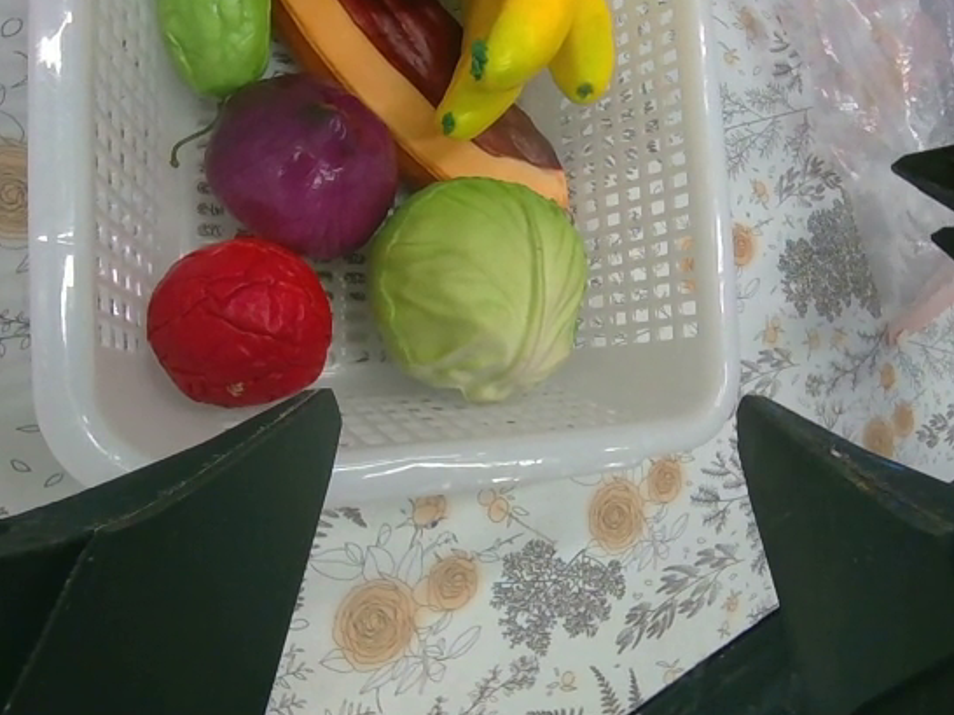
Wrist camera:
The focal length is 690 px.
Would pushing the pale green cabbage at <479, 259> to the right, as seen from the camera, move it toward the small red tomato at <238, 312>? no
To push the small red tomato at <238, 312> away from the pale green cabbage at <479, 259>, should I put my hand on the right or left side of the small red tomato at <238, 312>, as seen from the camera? right
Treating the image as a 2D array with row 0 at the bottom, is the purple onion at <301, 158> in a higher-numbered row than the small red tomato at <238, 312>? yes
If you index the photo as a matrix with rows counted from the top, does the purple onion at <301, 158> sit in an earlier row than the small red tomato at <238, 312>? yes
